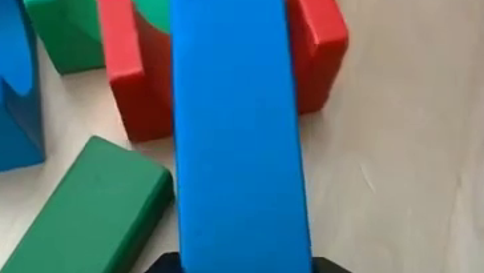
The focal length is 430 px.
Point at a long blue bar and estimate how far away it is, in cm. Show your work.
Position in the image: (241, 159)
Opposite edges: (176, 168), (301, 158)
Span in pixels = √((301 − 176)² + (168 − 158)²) = 125 px
Actual span ≈ 2.9 cm
Distance from the camera = focal length × actual span ÷ span in pixels = 430 × 2.9 ÷ 125 = 10.0 cm
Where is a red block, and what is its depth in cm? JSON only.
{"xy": [318, 32], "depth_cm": 10.3}
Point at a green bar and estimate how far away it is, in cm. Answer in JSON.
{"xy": [65, 259], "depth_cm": 10.1}
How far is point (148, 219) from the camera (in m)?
0.108
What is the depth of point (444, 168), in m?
0.124
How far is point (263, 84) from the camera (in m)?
0.103
